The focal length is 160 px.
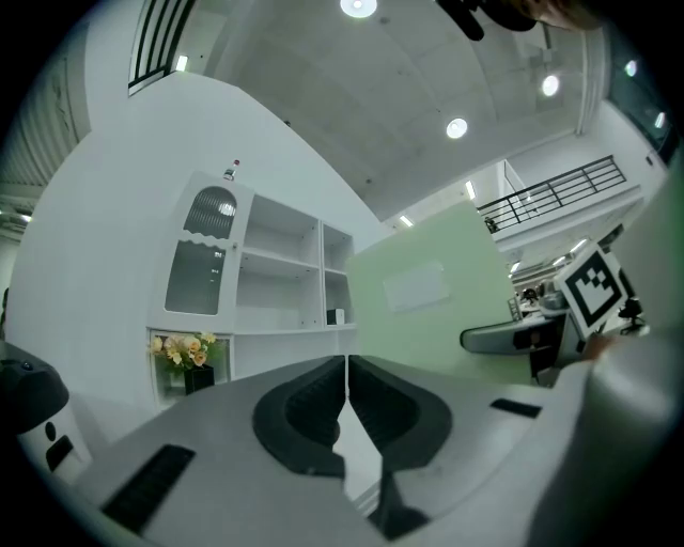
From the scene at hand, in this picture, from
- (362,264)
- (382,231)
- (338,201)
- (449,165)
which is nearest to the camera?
(362,264)

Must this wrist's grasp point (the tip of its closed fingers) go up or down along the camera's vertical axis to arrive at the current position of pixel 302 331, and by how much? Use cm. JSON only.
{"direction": "down", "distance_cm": 20.7}

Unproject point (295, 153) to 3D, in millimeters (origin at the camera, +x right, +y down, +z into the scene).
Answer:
(-475, -1182, 1337)

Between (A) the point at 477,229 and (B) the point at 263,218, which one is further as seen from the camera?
(B) the point at 263,218

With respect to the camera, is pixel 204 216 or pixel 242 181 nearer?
pixel 204 216

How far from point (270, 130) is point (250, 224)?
3.815 feet

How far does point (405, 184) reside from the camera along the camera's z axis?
14.231 ft

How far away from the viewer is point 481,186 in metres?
3.825

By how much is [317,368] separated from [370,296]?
17.9cm

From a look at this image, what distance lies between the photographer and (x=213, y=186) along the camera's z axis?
537 millimetres

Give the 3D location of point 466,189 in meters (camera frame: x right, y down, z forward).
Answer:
(3.928, -2.683, 4.088)

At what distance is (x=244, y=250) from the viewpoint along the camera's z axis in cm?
59.2

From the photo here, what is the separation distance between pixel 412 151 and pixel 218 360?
5.264m

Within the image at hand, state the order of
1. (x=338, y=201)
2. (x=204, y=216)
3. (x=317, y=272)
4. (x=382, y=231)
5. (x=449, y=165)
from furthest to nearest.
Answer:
(x=449, y=165) > (x=382, y=231) > (x=338, y=201) > (x=317, y=272) > (x=204, y=216)

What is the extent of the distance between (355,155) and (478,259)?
15.376 feet

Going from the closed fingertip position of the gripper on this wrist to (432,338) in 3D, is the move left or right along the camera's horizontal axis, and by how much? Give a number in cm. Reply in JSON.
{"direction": "right", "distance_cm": 10.4}

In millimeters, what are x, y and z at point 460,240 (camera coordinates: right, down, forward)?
(154, -43, 185)

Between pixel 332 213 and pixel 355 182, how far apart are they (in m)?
3.635

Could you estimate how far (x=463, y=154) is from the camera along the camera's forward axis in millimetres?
3273

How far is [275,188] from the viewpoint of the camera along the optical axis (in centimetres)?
105.8

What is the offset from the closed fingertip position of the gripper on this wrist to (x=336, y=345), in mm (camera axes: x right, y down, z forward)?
(-61, 451, 952)

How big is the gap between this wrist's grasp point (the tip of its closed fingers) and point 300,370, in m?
0.044

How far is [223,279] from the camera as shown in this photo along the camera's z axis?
0.502m

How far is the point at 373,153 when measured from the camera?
364.4 cm

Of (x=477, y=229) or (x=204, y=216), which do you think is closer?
(x=477, y=229)

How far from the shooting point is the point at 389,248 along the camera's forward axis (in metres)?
0.243

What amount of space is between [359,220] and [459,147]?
431.0cm
